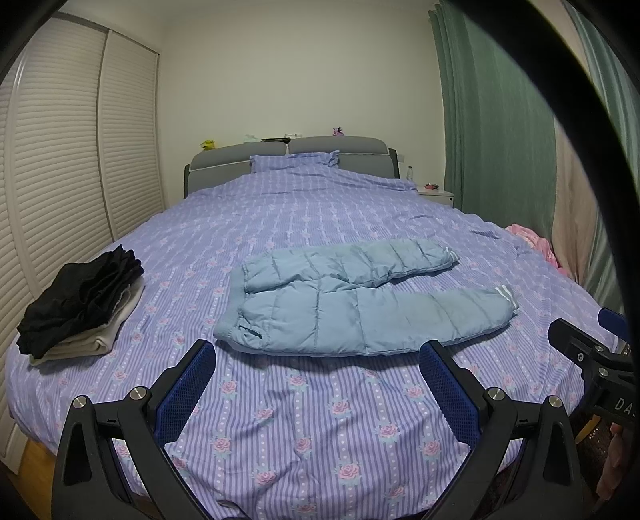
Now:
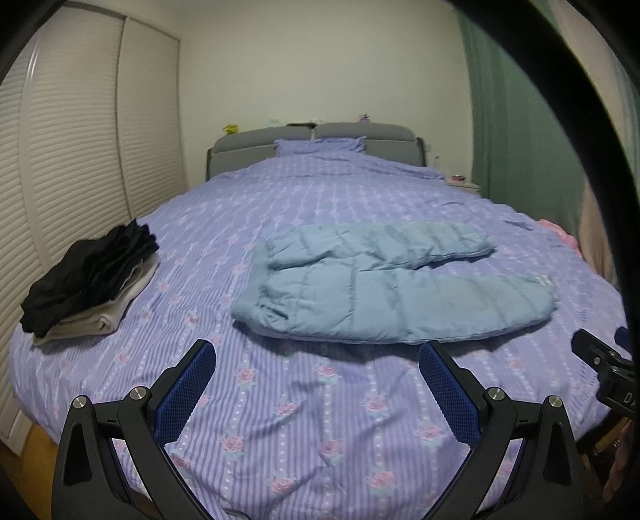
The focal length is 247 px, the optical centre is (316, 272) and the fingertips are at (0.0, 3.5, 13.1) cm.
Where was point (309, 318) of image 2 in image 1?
[280, 337]
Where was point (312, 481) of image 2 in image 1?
[290, 473]
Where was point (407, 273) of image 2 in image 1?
[368, 291]
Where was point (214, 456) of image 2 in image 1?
[207, 455]
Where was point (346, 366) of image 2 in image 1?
[313, 376]
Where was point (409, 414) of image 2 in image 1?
[368, 415]
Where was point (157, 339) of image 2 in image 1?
[149, 357]
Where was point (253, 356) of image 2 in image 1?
[234, 370]
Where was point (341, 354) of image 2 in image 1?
[309, 366]
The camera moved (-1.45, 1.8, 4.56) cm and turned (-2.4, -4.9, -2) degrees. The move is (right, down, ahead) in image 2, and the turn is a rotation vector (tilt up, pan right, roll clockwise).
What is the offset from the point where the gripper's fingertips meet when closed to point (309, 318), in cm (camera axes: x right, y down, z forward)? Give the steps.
In image 1: (280, 337)
Lens distortion: small
Corrected for the turn = (280, 337) rotated by (2.4, 4.9, 2) degrees = (300, 325)
Parallax in x = 300 - 309 = -9 px, too small to triangulate
Depth by eye ≈ 25.4 cm
Right of the camera = (x - centre x) * depth / focal length = (309 - 316) * 25.4 / 247 = -0.7 cm
Down from the camera = (y - centre y) * depth / focal length = (318 - 272) * 25.4 / 247 = 4.7 cm
From the fingertips = (right, down, depth) - fingertips = (-0.7, 4.7, 25.4) - (0.0, 3.5, 13.1) = (-0.7, 1.2, 12.3) cm
Between the fingers? no
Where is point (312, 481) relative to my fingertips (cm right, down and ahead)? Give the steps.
In image 1: (290, 473)
Lens distortion: noticeable, but triangulation still works here
Corrected for the turn = (290, 473) rotated by (2.4, 4.9, 2) degrees = (305, 455)
Parallax in y = 455 - 481 = -26 px
Pixels from centre = 455 - 272 = 183 px
Depth = (focal length * move down - pixels from centre * move ahead) / parallax = (247 * 1.8 - 183 * 4.56) / (-26) = (444.6 - 834.48) / (-26) = -389.88 / (-26) = 15.0 cm
Right of the camera ≈ -0.3 cm
Down from the camera ≈ 17.4 cm
From the fingertips = (right, down, depth) - fingertips = (-0.3, 17.4, 15.0) - (0.0, 3.5, 13.1) = (-0.3, 13.9, 1.9) cm
Between the fingers? no
